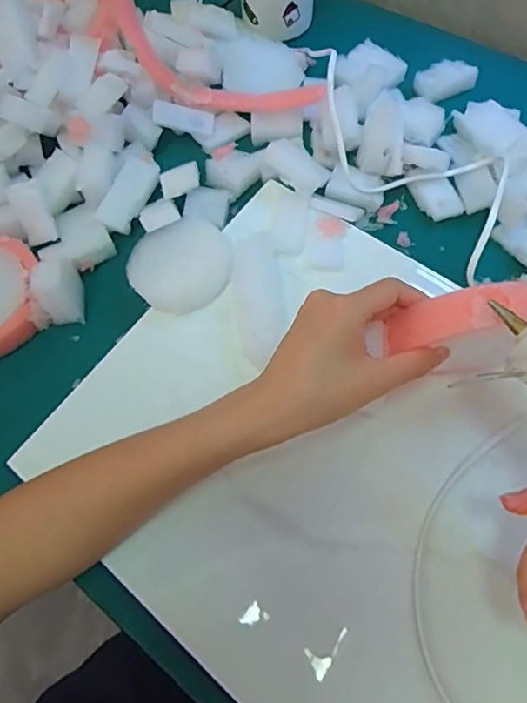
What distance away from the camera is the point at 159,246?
420mm

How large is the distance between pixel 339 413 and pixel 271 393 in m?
0.039

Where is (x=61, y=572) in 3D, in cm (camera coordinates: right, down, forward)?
(-11.6, 11.9, 34.2)

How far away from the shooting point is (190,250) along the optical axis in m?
0.419

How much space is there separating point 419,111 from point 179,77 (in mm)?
218

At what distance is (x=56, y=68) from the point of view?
428 mm

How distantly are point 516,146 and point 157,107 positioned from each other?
31.2 cm

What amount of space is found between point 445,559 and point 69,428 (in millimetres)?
257

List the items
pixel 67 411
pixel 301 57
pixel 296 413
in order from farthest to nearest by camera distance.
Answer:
pixel 301 57, pixel 67 411, pixel 296 413

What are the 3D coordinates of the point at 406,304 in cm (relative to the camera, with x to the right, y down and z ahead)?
(8.4, -3.2, 32.8)

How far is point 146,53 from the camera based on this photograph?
43.4 centimetres

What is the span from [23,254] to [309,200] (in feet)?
0.778

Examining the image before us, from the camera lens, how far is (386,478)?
14.79 inches

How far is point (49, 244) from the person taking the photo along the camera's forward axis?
43.5 centimetres

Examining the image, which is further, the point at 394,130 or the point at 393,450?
the point at 394,130

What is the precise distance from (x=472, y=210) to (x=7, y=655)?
1.035m

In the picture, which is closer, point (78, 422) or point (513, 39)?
point (78, 422)

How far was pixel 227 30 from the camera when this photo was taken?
1.647 feet

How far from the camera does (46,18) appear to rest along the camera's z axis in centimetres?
43.0

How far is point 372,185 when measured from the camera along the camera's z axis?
1.472ft

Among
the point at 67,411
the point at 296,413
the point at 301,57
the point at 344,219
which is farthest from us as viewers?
the point at 301,57

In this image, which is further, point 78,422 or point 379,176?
point 379,176

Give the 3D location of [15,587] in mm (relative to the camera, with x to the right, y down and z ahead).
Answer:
(-139, 125, 335)
